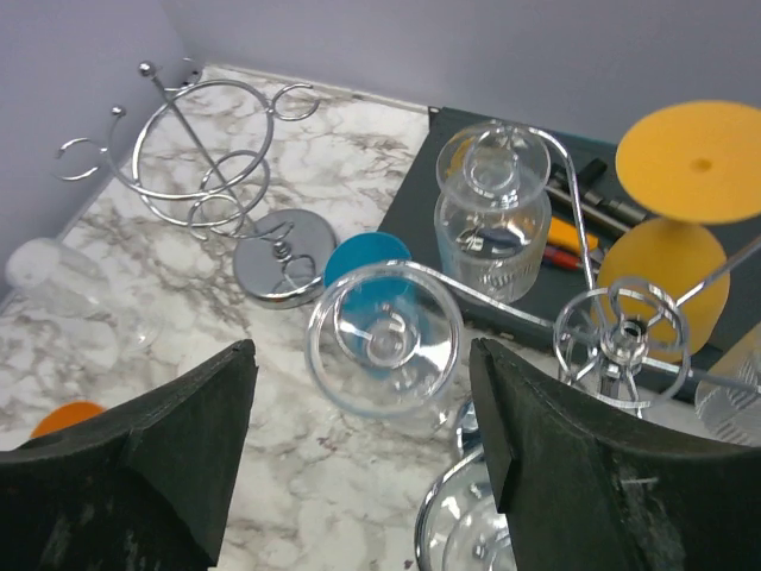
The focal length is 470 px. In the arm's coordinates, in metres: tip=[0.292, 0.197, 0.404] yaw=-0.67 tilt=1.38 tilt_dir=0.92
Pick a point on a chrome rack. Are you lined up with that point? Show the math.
Chrome rack: pixel (618, 339)
Going straight down, the gripper lands at: (387, 395)
Error right in the image ≈ 0.098 m
Error up in the image ≈ 0.019 m
Image right, in the arm's axes = (cos(yaw), sin(yaw)) = (cos(-0.67), sin(-0.67)) = (0.784, -0.621)
Image up, in the arm's axes = (-sin(yaw), cos(yaw)) = (0.621, 0.784)
Move = error right × image right + error up × image up = 0.098 × (0.784, -0.621) + 0.019 × (0.621, 0.784) = (0.089, -0.046) m
Goal = tip + move = (0.292, 0.197) + (0.089, -0.046) = (0.381, 0.151) m
Length of the move = √(0.089² + (-0.046)²) = 0.100 m
Lined up (within 0.02 m)? 0.100 ≥ 0.02, so no
